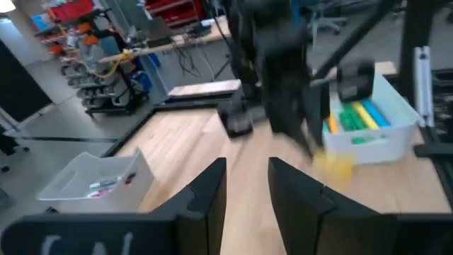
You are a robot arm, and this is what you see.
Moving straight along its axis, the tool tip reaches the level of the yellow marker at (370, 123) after 32.5 centimetres.
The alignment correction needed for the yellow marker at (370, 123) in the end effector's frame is 26.5 centimetres to the right and 8.5 centimetres down.
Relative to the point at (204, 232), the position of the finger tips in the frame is higher.
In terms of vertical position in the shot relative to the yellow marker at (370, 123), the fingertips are further down.
